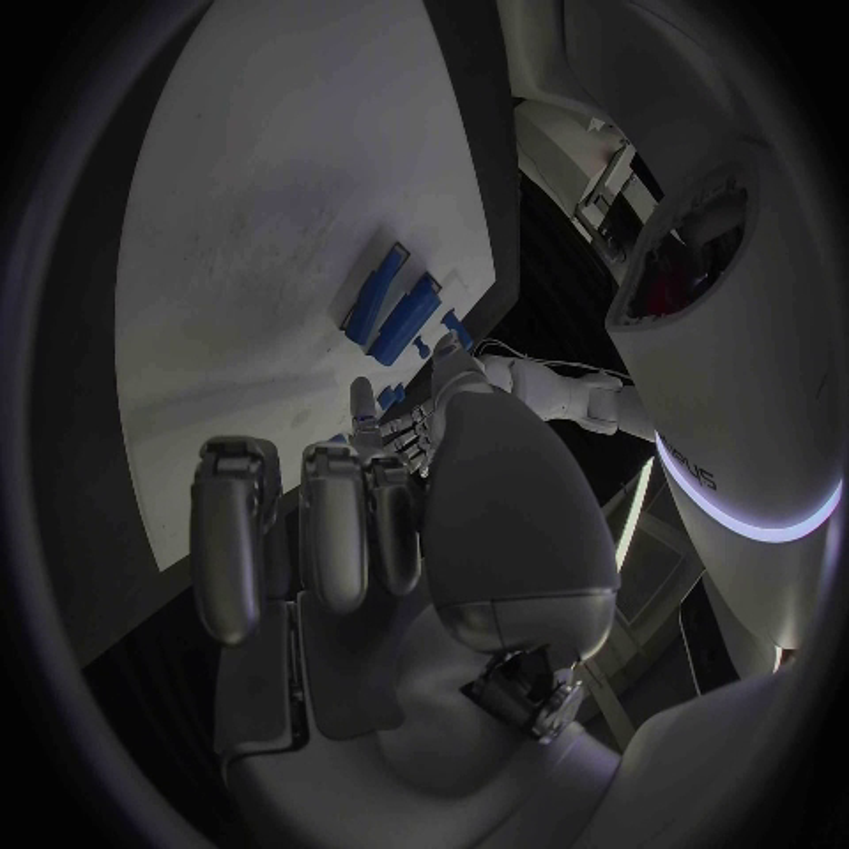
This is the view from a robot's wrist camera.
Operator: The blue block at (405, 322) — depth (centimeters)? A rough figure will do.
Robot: 16 cm
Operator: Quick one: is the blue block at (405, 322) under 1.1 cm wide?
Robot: no
